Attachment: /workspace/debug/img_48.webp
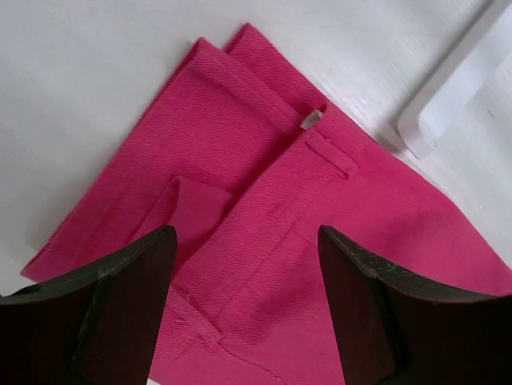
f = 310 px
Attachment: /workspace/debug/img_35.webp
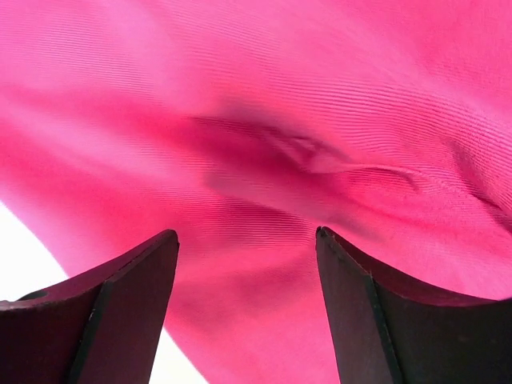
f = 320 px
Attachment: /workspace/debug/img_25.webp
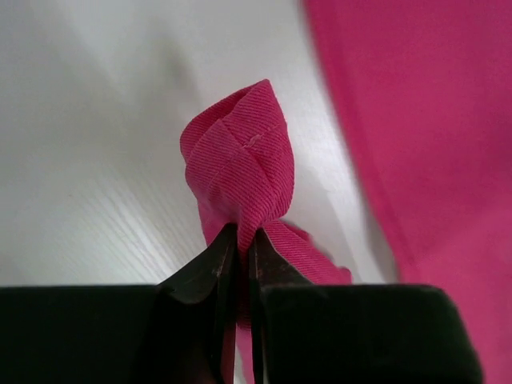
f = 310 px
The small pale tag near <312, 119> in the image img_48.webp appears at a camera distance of 217 mm.
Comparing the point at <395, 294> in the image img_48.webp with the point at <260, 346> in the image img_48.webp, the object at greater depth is the point at <260, 346> in the image img_48.webp.
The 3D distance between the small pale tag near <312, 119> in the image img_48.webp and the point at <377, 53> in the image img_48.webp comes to 77 mm.
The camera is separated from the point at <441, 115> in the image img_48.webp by 236 mm.
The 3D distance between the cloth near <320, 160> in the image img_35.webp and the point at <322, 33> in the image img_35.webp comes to 62 mm.
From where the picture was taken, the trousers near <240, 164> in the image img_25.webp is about 130 mm away.
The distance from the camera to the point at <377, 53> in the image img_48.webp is 233 mm.
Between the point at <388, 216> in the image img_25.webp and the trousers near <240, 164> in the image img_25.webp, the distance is 164 mm.
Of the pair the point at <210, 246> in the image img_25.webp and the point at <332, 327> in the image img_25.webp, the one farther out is the point at <210, 246> in the image img_25.webp.
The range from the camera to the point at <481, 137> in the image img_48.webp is 266 mm.
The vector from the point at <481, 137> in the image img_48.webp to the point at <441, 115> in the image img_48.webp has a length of 61 mm.
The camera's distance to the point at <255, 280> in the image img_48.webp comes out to 217 mm.
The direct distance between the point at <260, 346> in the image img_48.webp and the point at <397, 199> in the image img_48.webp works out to 151 mm.
